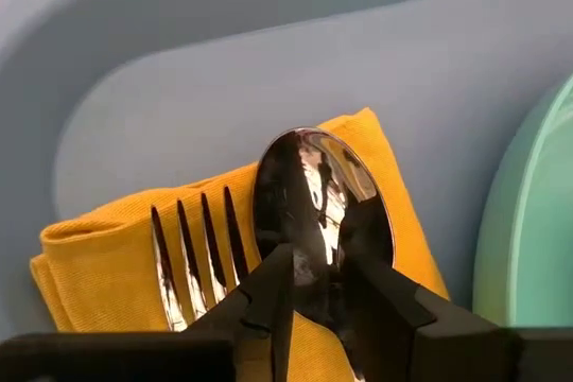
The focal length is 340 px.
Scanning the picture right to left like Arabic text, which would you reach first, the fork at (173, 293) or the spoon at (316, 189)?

the spoon

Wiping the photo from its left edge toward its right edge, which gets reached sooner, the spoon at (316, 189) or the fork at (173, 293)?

the fork

